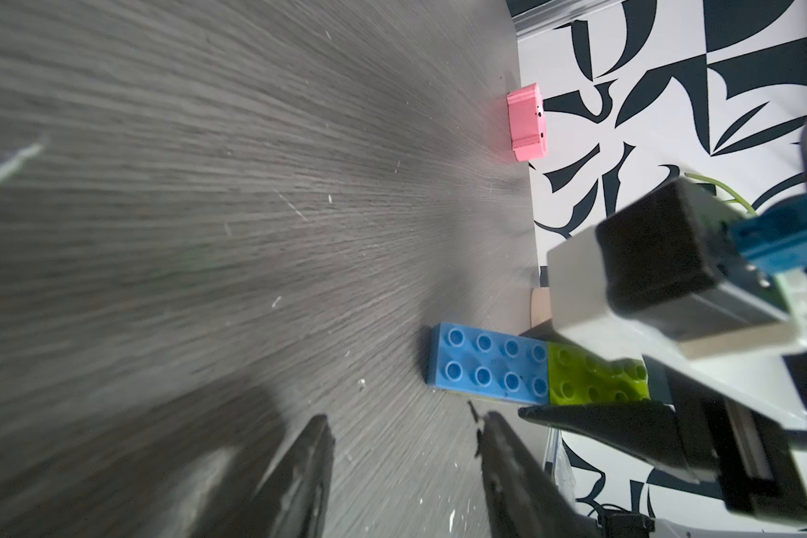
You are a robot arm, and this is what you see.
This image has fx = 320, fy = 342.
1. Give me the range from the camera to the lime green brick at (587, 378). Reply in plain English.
It's 0.161 meters away.
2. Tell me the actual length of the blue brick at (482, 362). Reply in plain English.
Probably 0.061 meters.
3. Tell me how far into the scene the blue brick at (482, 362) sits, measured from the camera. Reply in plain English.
I'd estimate 0.160 meters.
